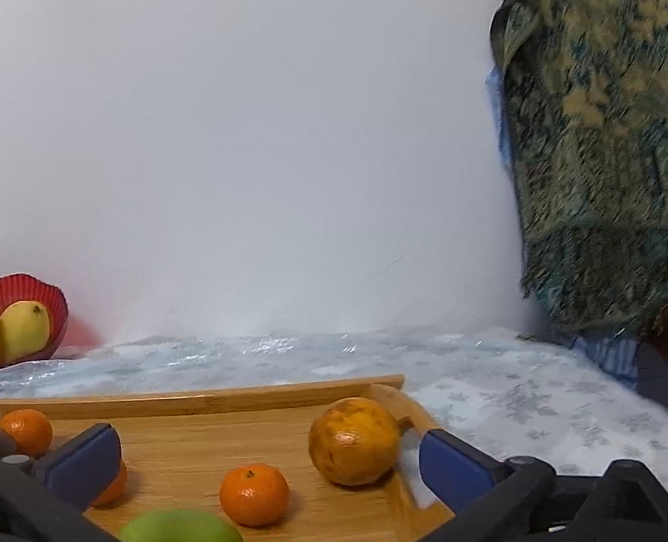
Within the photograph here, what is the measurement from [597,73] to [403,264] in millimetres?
426

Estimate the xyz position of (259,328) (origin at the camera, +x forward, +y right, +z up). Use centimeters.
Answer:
(72.1, -11.2, -8.6)

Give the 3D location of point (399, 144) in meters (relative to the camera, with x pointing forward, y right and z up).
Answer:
(0.702, 0.099, 0.188)

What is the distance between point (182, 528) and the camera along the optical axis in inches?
5.81

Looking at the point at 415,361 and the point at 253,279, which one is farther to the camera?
the point at 253,279

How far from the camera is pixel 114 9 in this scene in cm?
63.3

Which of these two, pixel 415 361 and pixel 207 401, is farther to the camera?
pixel 415 361

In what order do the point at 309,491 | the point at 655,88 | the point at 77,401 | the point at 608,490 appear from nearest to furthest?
the point at 608,490 < the point at 309,491 < the point at 77,401 < the point at 655,88

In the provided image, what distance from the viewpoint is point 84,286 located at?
689 mm

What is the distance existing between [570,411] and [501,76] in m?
0.51

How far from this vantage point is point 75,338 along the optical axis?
2.288ft

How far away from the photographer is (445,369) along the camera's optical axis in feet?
1.53

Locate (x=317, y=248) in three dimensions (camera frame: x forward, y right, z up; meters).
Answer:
(0.712, -0.024, 0.033)

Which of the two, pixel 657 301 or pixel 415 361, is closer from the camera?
pixel 415 361

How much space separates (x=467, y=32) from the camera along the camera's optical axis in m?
0.69

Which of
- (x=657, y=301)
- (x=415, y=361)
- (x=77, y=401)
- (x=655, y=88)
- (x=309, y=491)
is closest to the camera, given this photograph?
(x=309, y=491)

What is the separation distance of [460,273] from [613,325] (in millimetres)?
251

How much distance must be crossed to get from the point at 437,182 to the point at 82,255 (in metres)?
0.56

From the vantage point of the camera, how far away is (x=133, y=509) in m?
0.23

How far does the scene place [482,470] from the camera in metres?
0.09

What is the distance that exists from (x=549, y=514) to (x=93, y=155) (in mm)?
749

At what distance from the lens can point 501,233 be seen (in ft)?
2.40

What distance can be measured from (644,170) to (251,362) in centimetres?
63.3
